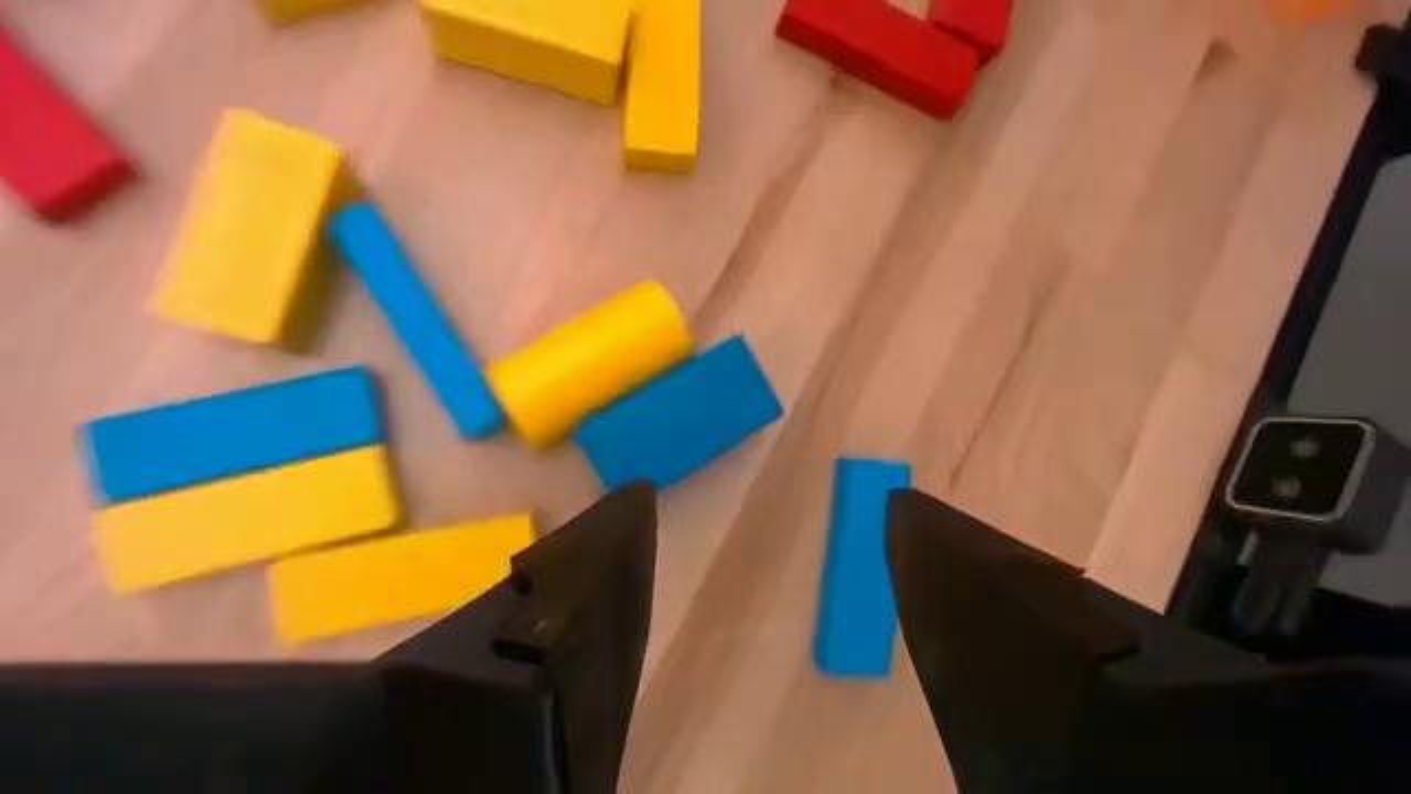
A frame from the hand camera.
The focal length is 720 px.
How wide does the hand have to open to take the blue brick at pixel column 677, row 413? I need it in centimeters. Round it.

approximately 3 centimeters

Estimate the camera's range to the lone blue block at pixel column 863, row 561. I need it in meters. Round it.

approximately 0.25 meters

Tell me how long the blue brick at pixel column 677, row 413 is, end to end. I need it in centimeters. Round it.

approximately 6 centimeters

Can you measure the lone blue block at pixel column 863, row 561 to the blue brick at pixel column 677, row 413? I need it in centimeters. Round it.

approximately 9 centimeters

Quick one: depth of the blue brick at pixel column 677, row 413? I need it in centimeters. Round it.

approximately 22 centimeters

